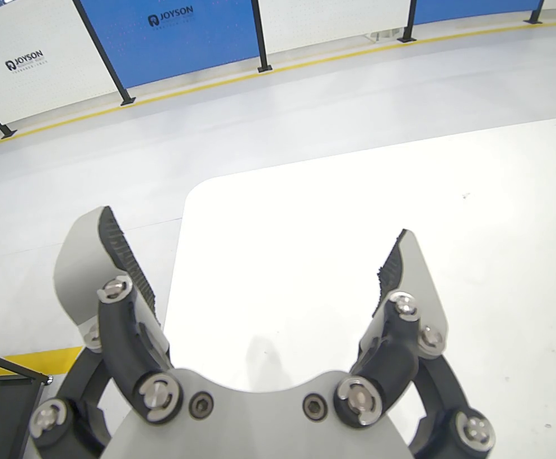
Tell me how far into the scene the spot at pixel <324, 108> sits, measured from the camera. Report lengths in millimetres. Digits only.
1856

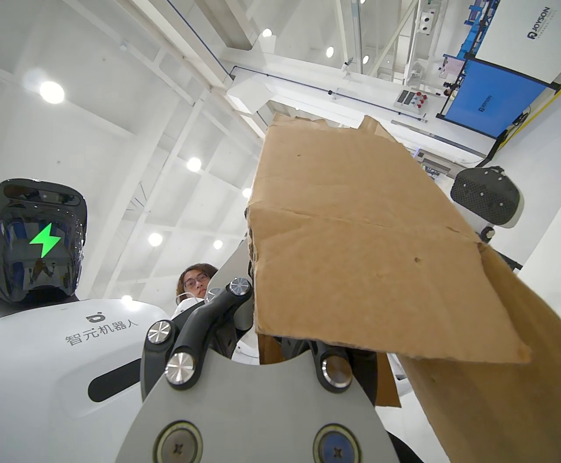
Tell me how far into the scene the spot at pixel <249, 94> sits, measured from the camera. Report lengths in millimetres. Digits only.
2627

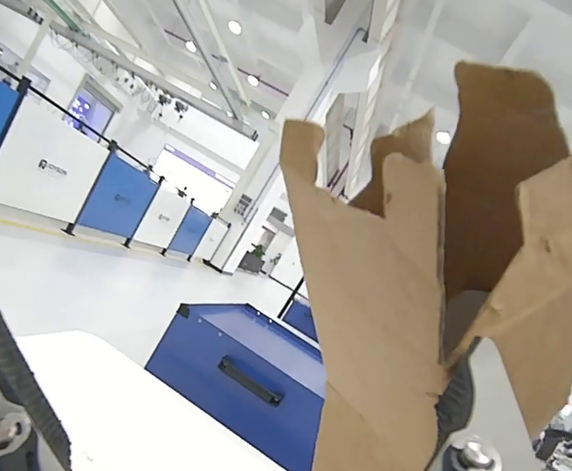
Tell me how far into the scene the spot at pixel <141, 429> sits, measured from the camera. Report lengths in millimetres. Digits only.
532

